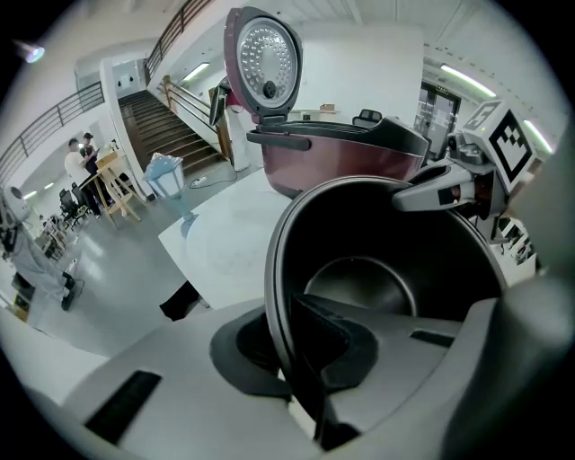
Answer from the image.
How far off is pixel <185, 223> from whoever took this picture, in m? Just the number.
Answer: 0.278
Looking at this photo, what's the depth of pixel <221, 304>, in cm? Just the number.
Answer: 18.1
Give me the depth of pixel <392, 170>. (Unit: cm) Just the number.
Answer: 16.7
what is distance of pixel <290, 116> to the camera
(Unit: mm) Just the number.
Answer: 2039
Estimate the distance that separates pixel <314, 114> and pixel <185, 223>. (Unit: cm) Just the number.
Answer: 274.7
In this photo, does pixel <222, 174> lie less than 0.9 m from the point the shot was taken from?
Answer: Nope
